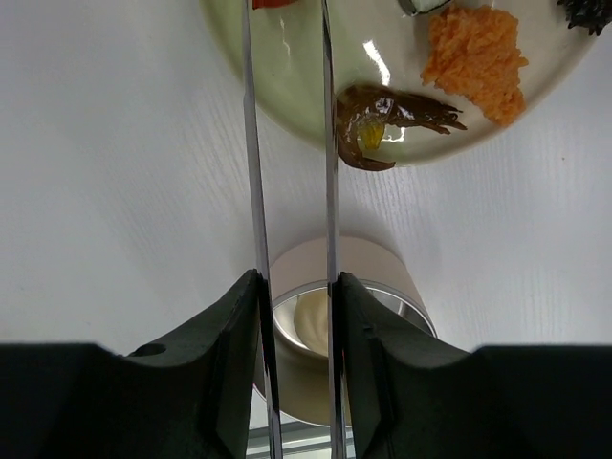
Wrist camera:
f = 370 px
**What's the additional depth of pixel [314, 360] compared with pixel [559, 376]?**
0.252 m.

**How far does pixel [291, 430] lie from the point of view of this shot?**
0.349 m.

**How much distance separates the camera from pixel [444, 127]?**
0.208 m.

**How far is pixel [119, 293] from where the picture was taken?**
0.278 m.

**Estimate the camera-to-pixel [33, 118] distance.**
0.222 m.

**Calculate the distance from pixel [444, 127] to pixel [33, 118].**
0.242 m.

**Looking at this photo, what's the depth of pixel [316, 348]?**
0.252 m.

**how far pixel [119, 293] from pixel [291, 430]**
0.202 m.

